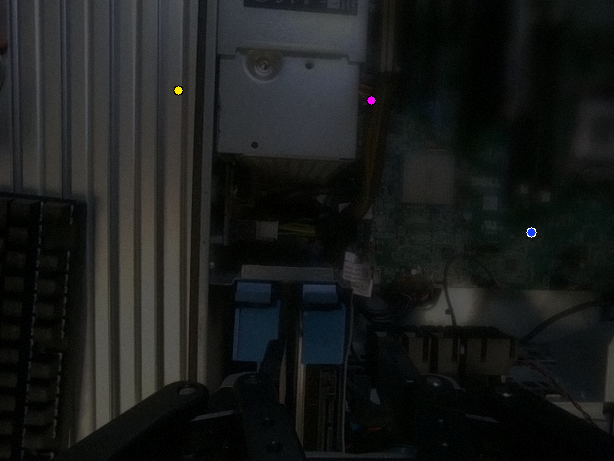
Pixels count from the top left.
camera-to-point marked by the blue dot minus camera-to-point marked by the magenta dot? ~9.3 centimetres
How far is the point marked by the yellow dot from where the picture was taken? ~33.3 centimetres
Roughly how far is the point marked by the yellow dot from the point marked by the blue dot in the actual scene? ~33.7 centimetres
